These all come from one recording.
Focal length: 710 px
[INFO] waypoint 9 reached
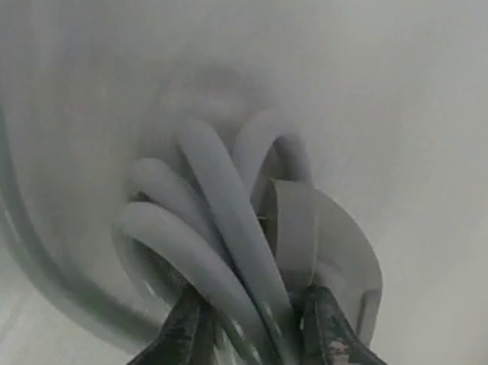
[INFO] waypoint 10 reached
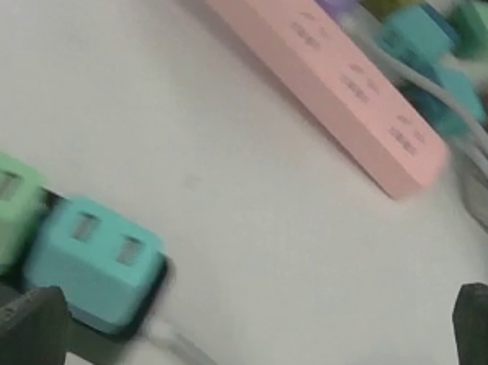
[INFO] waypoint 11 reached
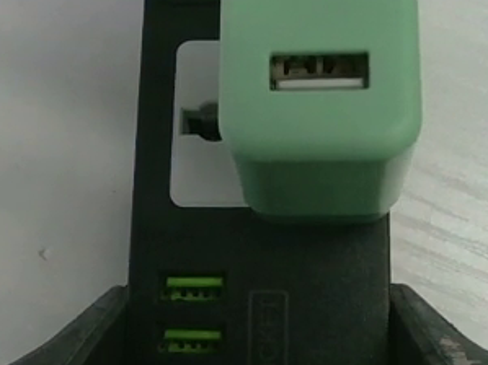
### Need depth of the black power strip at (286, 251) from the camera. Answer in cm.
12.6 centimetres

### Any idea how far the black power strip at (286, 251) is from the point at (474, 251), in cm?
5.7 centimetres

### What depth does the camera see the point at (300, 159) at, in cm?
8.6 centimetres

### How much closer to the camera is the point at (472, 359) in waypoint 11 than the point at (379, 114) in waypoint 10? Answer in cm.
31.5 centimetres

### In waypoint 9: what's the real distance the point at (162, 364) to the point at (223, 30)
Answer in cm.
8.1 centimetres

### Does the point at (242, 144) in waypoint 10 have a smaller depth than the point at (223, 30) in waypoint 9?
no

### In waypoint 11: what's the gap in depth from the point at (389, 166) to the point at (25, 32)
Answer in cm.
9.5 centimetres

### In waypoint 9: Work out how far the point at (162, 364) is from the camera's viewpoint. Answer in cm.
9.9 centimetres

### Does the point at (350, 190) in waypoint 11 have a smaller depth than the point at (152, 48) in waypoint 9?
yes

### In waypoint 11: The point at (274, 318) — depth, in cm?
12.4 centimetres

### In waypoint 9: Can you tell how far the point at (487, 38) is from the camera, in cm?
18.7 centimetres

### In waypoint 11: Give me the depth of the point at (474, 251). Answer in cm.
16.1 centimetres

